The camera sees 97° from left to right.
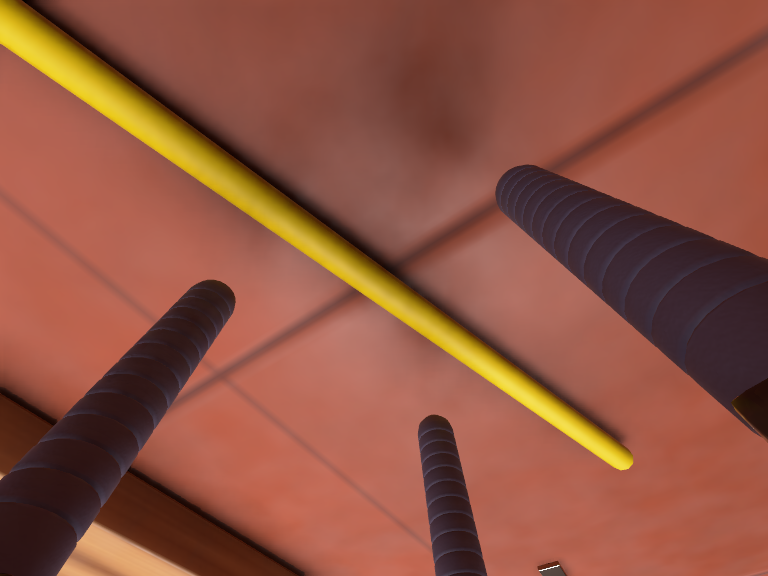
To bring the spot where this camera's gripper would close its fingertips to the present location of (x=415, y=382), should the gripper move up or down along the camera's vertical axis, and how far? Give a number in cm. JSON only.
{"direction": "down", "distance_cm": 4.7}

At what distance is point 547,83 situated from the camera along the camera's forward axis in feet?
0.441

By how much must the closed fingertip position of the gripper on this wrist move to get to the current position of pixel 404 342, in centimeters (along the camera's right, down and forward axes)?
(1.0, 2.0, 5.3)

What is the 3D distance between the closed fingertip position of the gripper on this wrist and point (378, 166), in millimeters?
64

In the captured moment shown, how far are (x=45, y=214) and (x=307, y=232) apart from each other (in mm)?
121

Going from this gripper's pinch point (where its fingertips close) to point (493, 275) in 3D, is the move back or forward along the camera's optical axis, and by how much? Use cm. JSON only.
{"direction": "forward", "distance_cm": 3.4}

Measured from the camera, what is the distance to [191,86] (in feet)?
0.435

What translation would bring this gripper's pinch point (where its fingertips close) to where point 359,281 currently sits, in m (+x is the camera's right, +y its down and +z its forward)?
(-0.013, -0.014, 0.016)

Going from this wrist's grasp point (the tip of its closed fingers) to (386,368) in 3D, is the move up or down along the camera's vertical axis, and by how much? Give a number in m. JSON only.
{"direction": "down", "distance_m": 0.037}

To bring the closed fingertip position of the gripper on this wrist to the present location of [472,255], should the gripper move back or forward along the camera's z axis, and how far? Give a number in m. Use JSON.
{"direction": "forward", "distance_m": 0.028}

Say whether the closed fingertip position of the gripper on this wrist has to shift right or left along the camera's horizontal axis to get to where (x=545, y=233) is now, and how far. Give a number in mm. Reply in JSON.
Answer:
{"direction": "right", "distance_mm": 35}

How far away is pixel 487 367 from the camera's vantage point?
18.3 cm

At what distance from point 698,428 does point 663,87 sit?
0.736 feet

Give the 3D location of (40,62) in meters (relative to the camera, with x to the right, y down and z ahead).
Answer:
(-0.116, -0.076, 0.116)

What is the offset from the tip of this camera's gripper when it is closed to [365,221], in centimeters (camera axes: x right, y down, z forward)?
(-1.0, -4.1, 1.9)

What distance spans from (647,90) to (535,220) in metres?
0.107

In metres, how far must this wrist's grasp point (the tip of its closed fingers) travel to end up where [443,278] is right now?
0.047

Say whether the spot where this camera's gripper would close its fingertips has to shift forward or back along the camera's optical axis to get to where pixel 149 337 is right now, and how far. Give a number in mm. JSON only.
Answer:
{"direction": "back", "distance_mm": 47}

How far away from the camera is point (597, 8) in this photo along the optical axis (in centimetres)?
12.4

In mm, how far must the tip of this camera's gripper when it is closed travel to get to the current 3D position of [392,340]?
55
